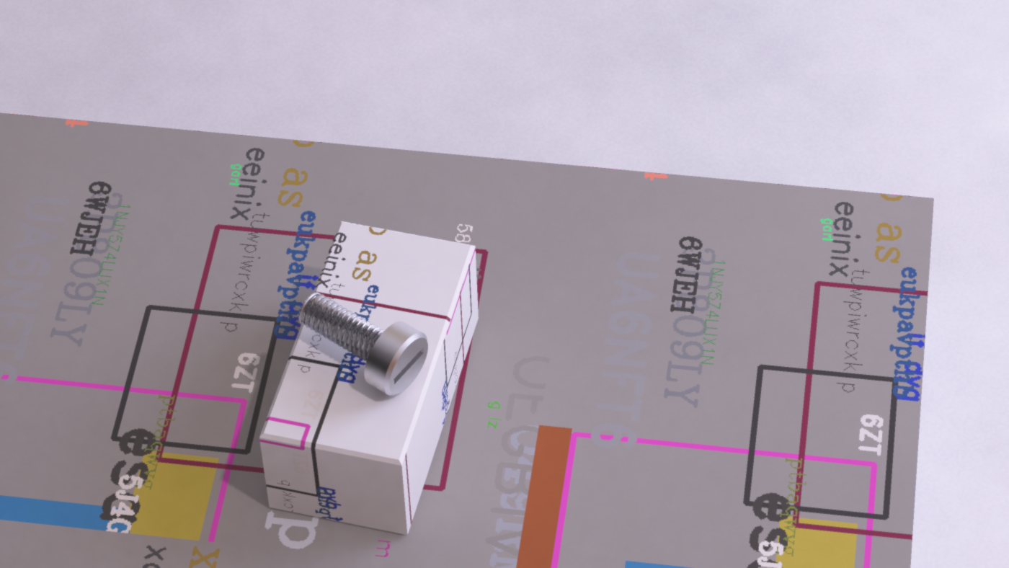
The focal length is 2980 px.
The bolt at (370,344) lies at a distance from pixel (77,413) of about 8.0 cm.
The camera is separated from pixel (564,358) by 68.1 cm.
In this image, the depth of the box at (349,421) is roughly 63.6 cm.
